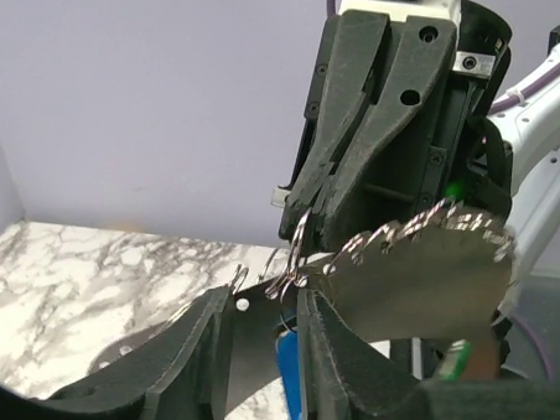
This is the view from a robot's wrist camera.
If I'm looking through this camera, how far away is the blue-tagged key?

5.9 inches.

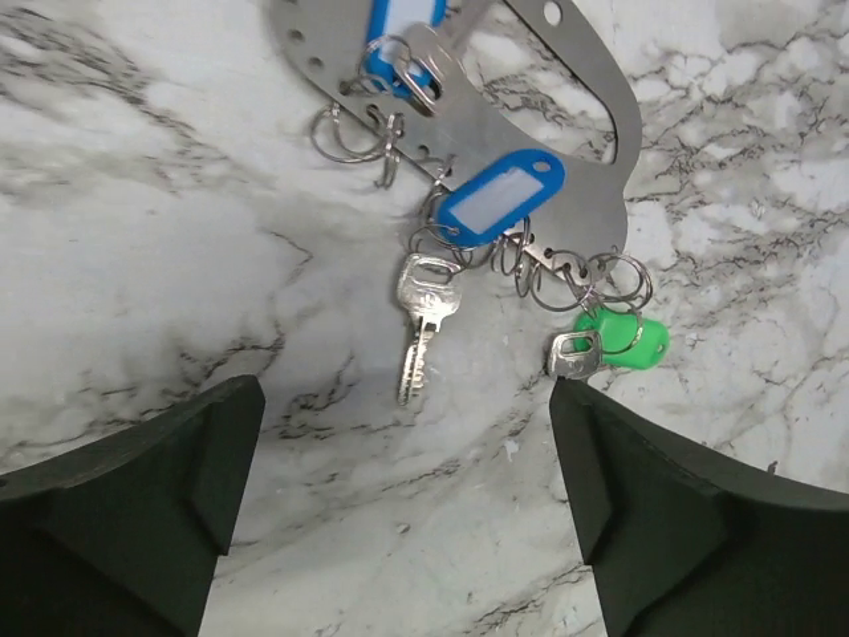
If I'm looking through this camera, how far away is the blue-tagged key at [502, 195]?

6.6 inches.

